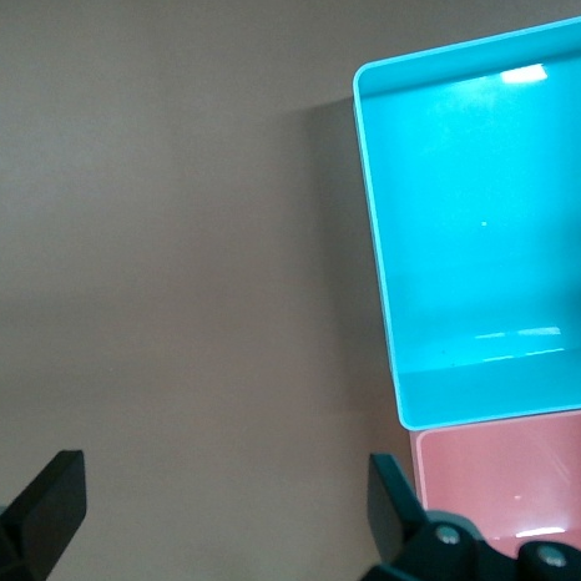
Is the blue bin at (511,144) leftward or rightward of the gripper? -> From what I can see, right.
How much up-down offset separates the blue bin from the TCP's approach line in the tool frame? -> 16.5 cm up.
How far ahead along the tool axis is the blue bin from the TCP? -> 32.7 cm in the pointing direction.
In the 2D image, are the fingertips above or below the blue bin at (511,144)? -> In the 2D image, the fingertips are below the blue bin at (511,144).
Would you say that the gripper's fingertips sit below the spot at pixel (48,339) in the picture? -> Yes.
